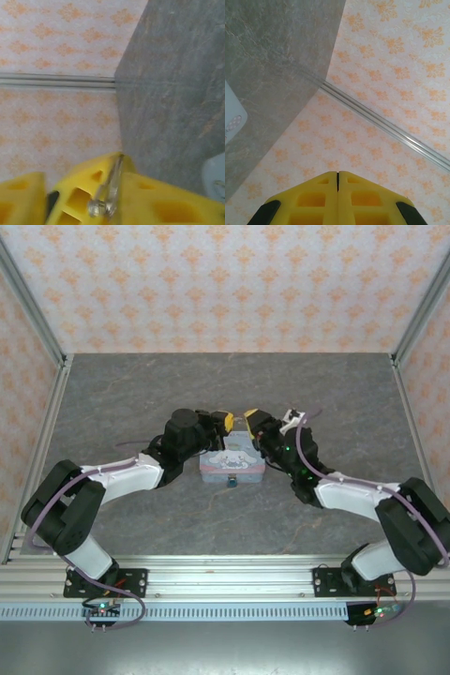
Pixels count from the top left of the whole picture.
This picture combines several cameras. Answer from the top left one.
### How far forward of the tool tip is the key at (110, 190), along the tool axis?
Options: 4 cm | 8 cm | 14 cm | 2 cm
2 cm

### need to line up on the key at (110, 190), how much each way
Options: 1 cm right / 3 cm down | 1 cm right / 3 cm up
1 cm right / 3 cm down

